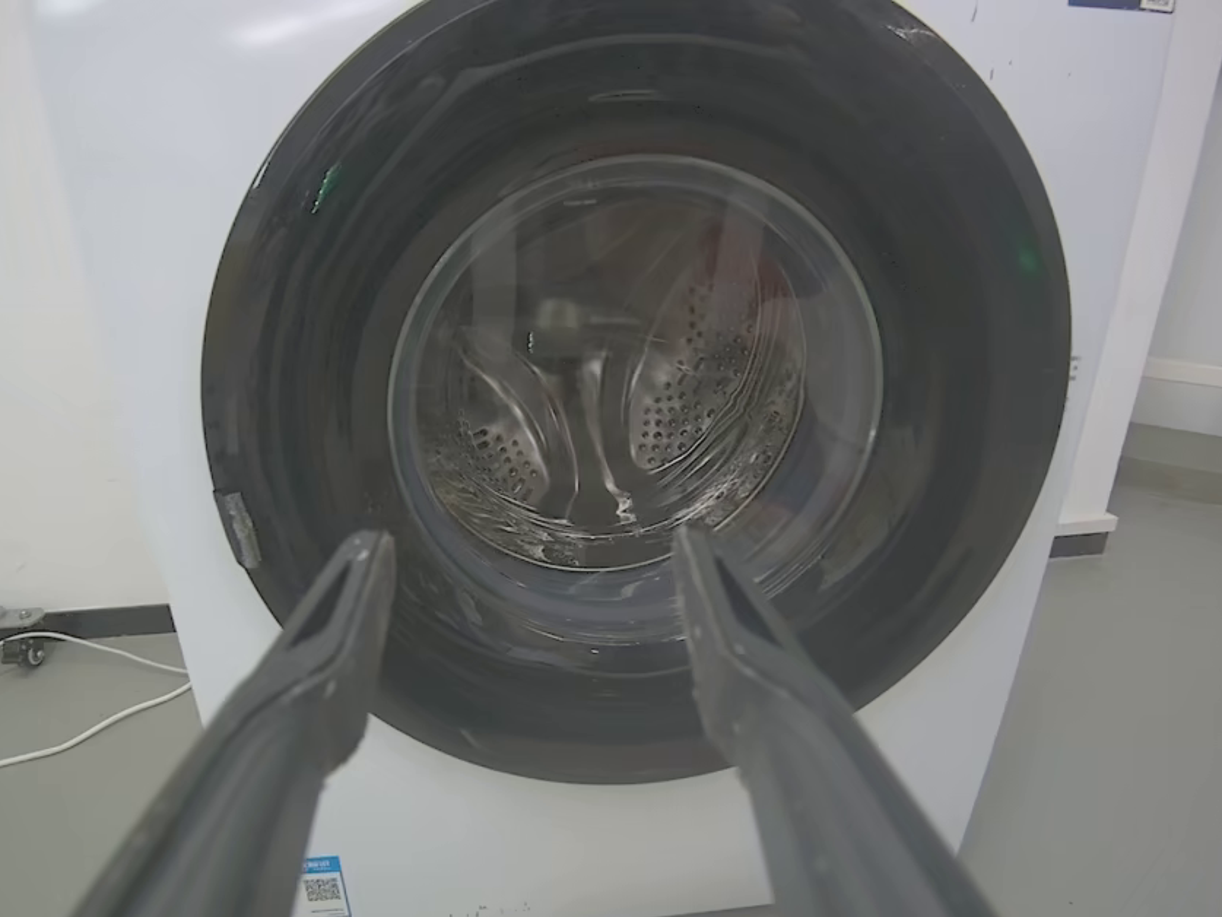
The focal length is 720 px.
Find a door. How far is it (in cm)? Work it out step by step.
Pixel: (959, 364)
Edges: (202, 392), (1065, 392)
Size in the image = 1065 - 202 = 863 px
Real size ≈ 48.6 cm
Distance from the camera = focal length * real size / size in the image = 720 * 48.6 / 863 = 40.5 cm
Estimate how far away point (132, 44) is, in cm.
34.4
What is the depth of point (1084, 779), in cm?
79.5
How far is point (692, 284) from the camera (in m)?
0.457
